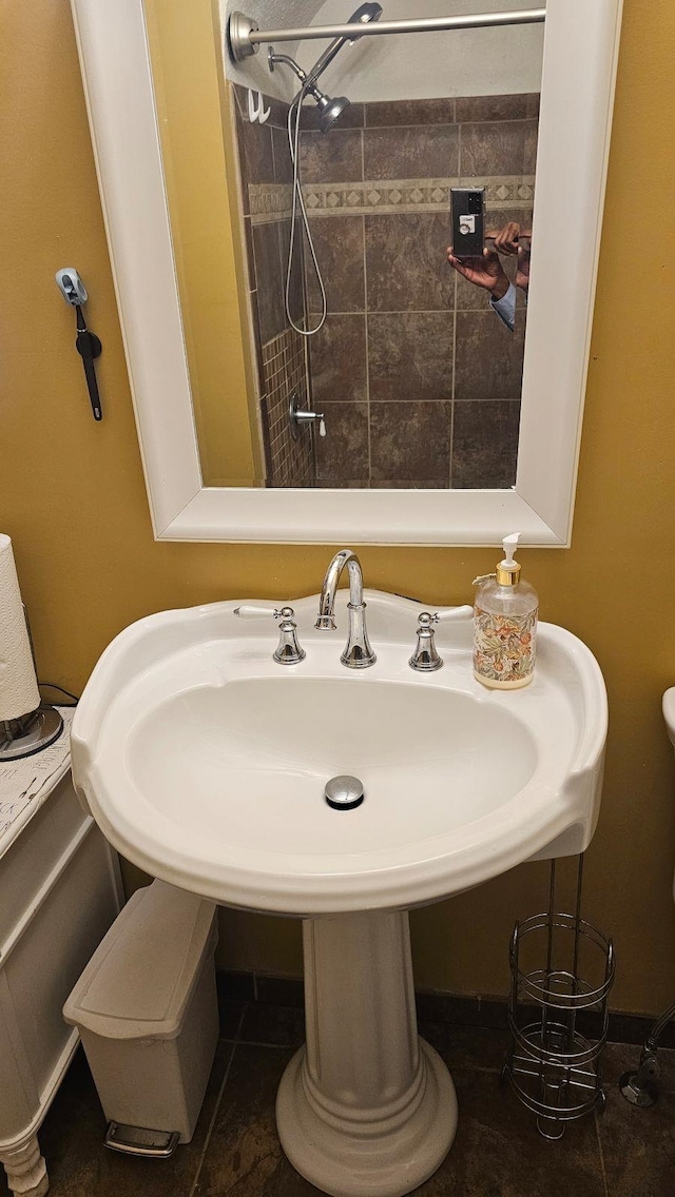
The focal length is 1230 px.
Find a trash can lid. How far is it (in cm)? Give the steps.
Location: (146, 966)
Edge pixels: (98, 1035), (195, 896)
Apparent size = sqrt((195 - 98)^2 + (1035 - 896)^2) = 169 px
Real size: about 23.6 cm
Depth = focal length * real size / apparent size = 1230 * 23.6 / 169 = 171.8 cm
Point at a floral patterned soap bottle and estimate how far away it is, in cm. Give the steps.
Location: (505, 625)
Edge pixels: (502, 688), (507, 536)
Apparent size = sqrt((507 - 502)^2 + (688 - 536)^2) = 152 px
Real size: about 18.4 cm
Depth = focal length * real size / apparent size = 1230 * 18.4 / 152 = 148.9 cm
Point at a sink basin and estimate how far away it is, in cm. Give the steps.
Location: (306, 724)
Edge pixels: (72, 749), (597, 771)
Apparent size = sqrt((597 - 72)^2 + (771 - 749)^2) = 525 px
Real size: about 63.3 cm
Depth = focal length * real size / apparent size = 1230 * 63.3 / 525 = 148.3 cm
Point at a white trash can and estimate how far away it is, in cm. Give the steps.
Location: (150, 1018)
Edge pixels: (140, 1154), (162, 881)
Apparent size = sqrt((162 - 140)^2 + (1154 - 881)^2) = 274 px
Real size: about 38.2 cm
Depth = focal length * real size / apparent size = 1230 * 38.2 / 274 = 171.5 cm
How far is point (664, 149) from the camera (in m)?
1.368
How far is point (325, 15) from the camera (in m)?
1.387
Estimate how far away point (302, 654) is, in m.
1.582
